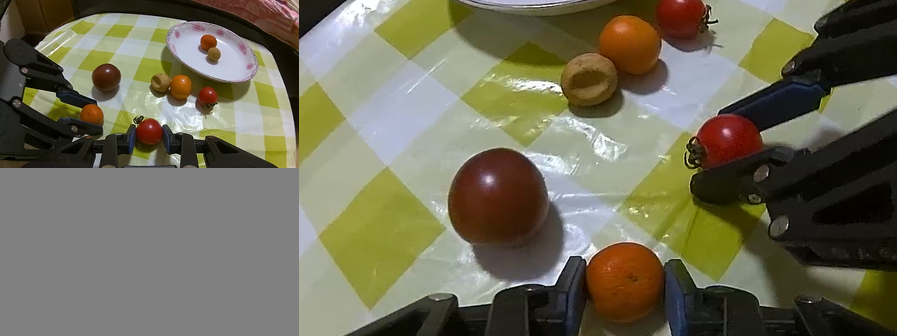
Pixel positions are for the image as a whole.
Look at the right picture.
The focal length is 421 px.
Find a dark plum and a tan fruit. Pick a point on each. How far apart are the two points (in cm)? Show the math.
Dark plum: at (498, 196), depth ≈ 15.0 cm
Tan fruit: at (589, 79), depth ≈ 20.3 cm
Difference across the image ≈ 6.2 cm
Depth difference = 20.3 - 15.0 = 5.3 cm
Straight-line distance = sqrt(difference across the image^2 + depth difference^2) = sqrt(6.2^2 + 5.3^2) = 8.2 cm
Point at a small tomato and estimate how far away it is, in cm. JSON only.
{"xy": [681, 14], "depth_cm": 22.3}
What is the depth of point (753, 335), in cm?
7.9
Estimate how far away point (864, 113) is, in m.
0.209
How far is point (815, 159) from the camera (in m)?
0.119
